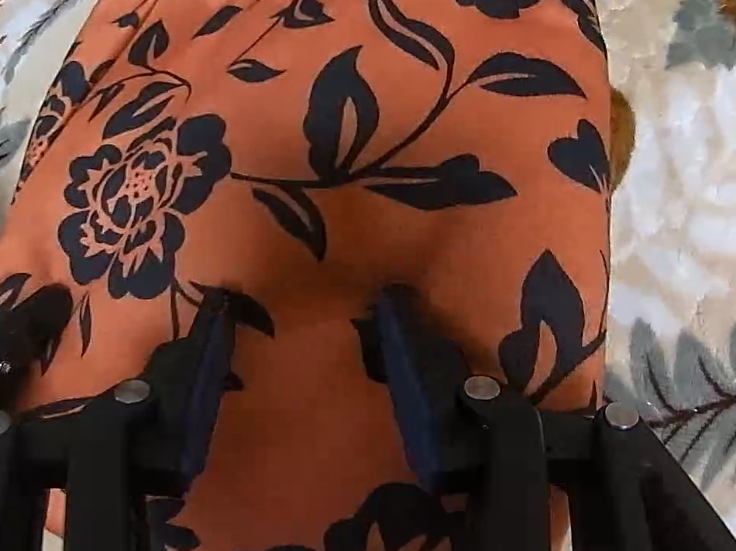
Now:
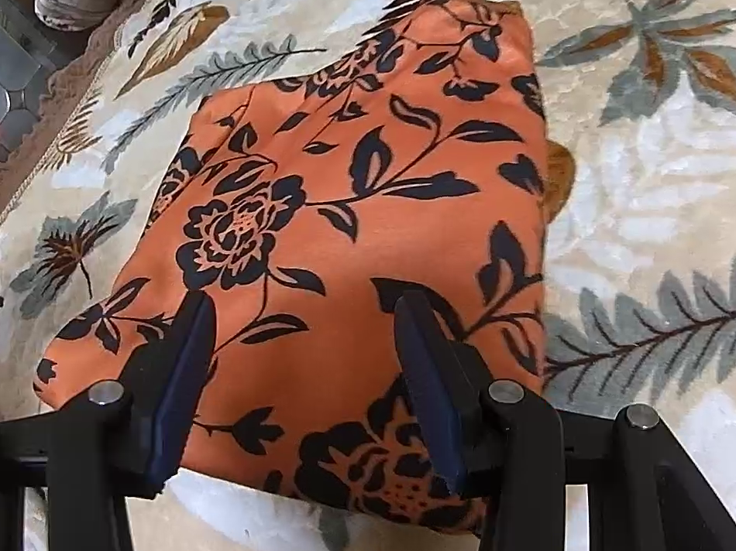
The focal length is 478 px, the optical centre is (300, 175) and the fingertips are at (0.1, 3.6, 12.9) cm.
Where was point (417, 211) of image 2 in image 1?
[424, 224]
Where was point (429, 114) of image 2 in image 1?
[435, 36]
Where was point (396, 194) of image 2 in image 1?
[387, 193]
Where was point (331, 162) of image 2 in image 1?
[275, 101]
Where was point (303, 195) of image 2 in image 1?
[226, 156]
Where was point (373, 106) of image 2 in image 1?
[343, 6]
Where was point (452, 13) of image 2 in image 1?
out of view
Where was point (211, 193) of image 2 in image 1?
[99, 134]
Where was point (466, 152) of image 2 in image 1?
[498, 117]
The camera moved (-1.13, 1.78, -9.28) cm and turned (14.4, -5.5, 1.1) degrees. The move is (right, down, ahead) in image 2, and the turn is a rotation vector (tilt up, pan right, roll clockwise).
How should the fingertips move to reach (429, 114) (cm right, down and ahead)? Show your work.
Same point in image 1: (435, 36)
Lens distortion: small
Without the rotation = (435, 36) rotated by (-14.4, 5.5, -1.1) degrees = (478, 155)
Parallax in x = 478 − 429 = 49 px
Pixels from centre = 478 − 300 = 178 px
Depth = (focal length × move right − pixels from centre × move ahead) ÷ parallax = (478 × (-1.13) − 178 × (-9.28)) ÷ 49 = (-540.14 − (-1651.84)) ÷ 49 = 1111.7 ÷ 49 = 22.7 cm
Right of the camera ≈ 6.3 cm
Down from the camera ≈ -3.0 cm
From the fingertips = (right, down, depth) − fingertips = (6.3, -3.0, 22.7) − (0.1, 3.6, 12.9) = (6.2, -6.6, 9.8) cm
Between the fingers? no
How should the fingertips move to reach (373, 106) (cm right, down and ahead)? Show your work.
Same point in image 1: (343, 6)
Lens distortion: too large to triangulate
Depth ≈ 24.5 cm
Right of the camera = (x − centre x) × depth ÷ focal length = (373 − 300) × 24.5 ÷ 478 = 3.7 cm
Down from the camera = (y − centre y) × depth ÷ focal length = (106 − 175) × 24.5 ÷ 478 = -3.5 cm
From the fingertips = (right, down, depth) − fingertips = (3.7, -3.5, 24.5) − (0.1, 3.6, 12.9) = (3.6, -7.1, 11.6) cm
Between the fingers? no
